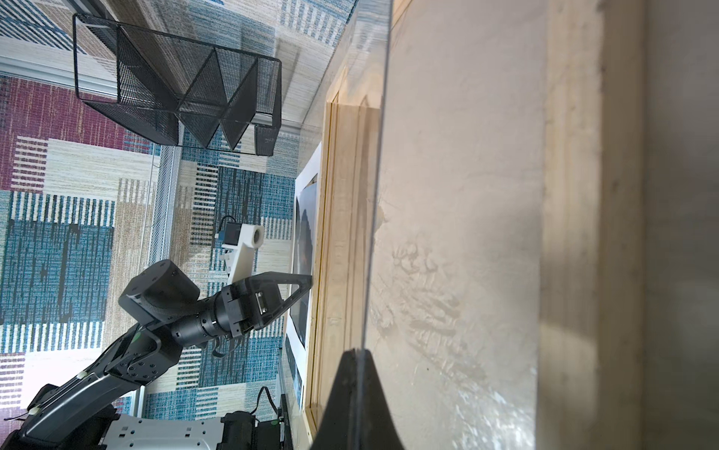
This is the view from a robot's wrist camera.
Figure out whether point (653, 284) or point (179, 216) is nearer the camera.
point (653, 284)

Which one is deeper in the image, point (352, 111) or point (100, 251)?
point (100, 251)

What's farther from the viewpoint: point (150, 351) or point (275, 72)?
point (275, 72)

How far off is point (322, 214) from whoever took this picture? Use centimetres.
about 36.3 cm

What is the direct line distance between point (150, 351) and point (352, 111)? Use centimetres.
about 43.5 cm

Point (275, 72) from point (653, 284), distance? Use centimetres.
about 58.3 cm

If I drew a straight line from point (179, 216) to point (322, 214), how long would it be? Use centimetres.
about 66.0 cm

